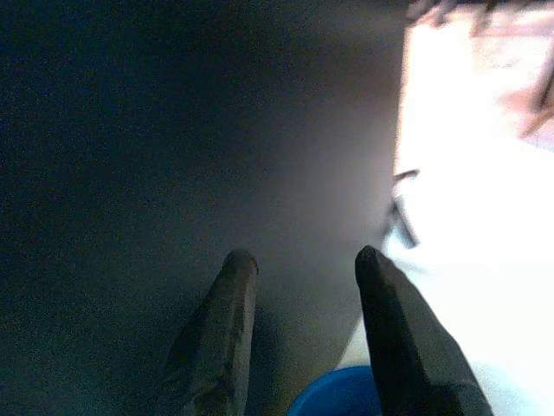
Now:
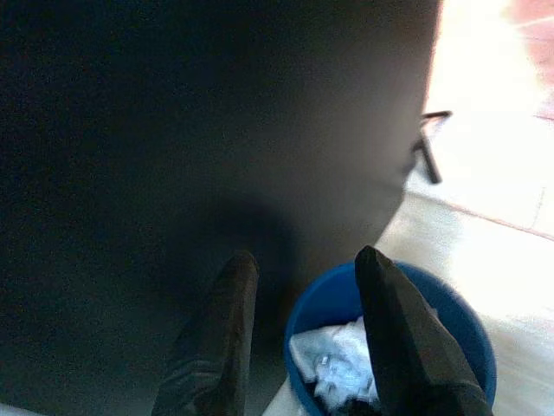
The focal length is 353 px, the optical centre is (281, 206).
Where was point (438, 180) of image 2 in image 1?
[416, 243]
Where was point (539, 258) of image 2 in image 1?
[527, 327]
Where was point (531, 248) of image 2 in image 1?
[517, 316]
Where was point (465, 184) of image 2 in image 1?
[442, 246]
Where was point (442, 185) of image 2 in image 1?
[420, 248]
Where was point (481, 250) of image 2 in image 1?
[467, 320]
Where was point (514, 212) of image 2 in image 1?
[495, 276]
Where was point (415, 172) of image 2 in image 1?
[392, 236]
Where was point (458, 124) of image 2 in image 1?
[429, 181]
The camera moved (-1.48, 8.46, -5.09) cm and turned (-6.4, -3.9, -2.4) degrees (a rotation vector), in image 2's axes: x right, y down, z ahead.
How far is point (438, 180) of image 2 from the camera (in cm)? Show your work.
Same point in image 1: (416, 243)
Lens distortion: small
Without the rotation = (416, 243) rotated by (6.4, 3.9, 2.4) degrees = (442, 210)
Parallax in y = 210 - 180 = 30 px
Pixels from centre = 210 - 206 = 4 px
Depth = (focal length · move down - pixels from centre · move ahead) / parallax = (353 · 8.46 - 4 · (-5.09)) / 30 = (2986.38 - (-20.36)) / 30 = 3006.74 / 30 = 100.2 cm
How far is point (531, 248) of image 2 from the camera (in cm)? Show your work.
Same point in image 1: (517, 316)
Lens distortion: small
Without the rotation = (517, 316) rotated by (6.4, 3.9, 2.4) degrees = (541, 289)
Parallax in y = 289 - 248 = 41 px
Pixels from centre = 289 - 206 = 83 px
Depth = (focal length · move down - pixels from centre · move ahead) / parallax = (353 · 8.46 - 83 · (-5.09)) / 41 = (2986.38 - (-422.47)) / 41 = 3408.85 / 41 = 83.1 cm
